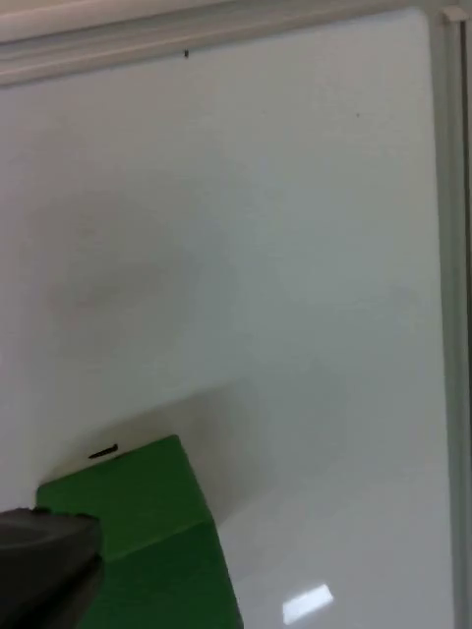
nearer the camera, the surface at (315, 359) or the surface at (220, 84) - the surface at (220, 84)
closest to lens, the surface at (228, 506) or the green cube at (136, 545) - the green cube at (136, 545)
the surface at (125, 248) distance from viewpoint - 19.8 cm
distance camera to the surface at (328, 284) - 22.7 cm
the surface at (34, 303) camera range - 19.4 cm
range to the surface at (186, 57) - 18.8 cm
